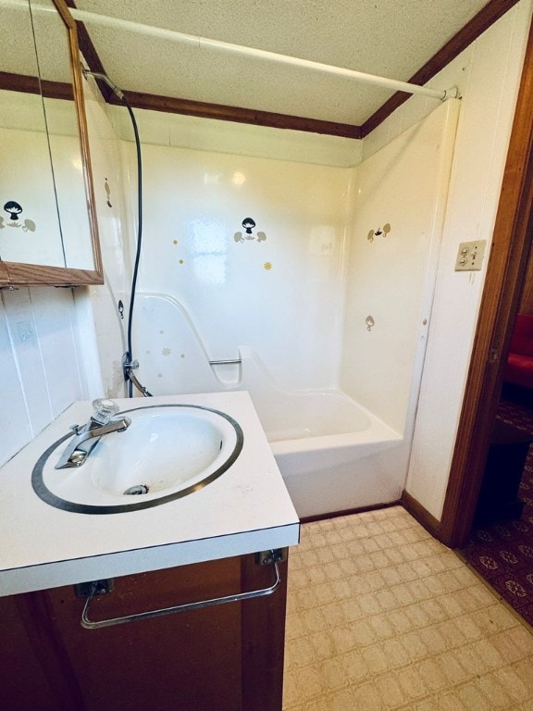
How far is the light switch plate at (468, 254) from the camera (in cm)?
121.4
